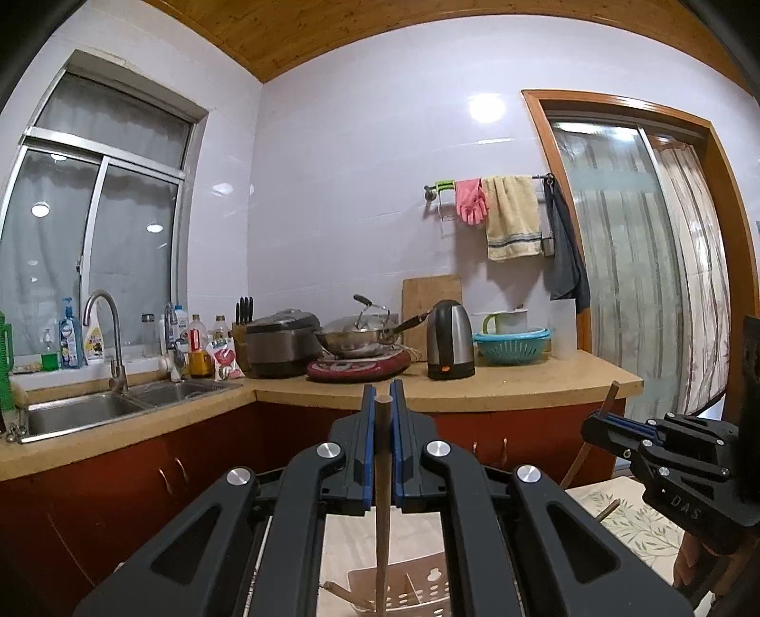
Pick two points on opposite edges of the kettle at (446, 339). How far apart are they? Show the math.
True span: about 14.0 cm
Opposite edges: (426, 340), (472, 338)
Apparent span = sqrt((472 - 426)^2 + (340 - 338)^2) = 46 px
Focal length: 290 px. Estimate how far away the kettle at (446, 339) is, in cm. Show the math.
Depth = focal length * true span / apparent span = 290 * 14.0 / 46 = 88.3 cm
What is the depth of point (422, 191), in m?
1.24
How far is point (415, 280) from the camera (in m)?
1.25
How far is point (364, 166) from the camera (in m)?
1.33
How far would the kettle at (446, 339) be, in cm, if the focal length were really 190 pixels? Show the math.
Depth = focal length * true span / apparent span = 190 * 14.0 / 46 = 57.8 cm
